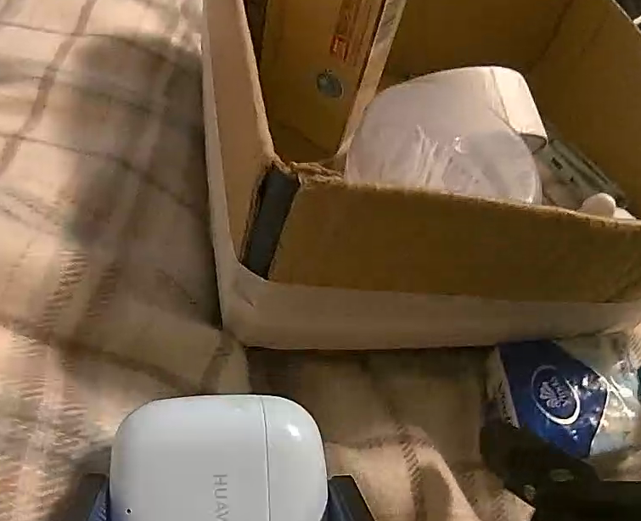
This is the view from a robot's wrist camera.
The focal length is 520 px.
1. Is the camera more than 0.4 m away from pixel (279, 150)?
nope
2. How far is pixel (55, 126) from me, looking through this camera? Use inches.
7.4
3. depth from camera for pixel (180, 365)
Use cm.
16.1
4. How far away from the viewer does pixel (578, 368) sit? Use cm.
19.8
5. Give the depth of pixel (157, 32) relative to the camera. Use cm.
25.1
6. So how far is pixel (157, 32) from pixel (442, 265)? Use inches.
7.9
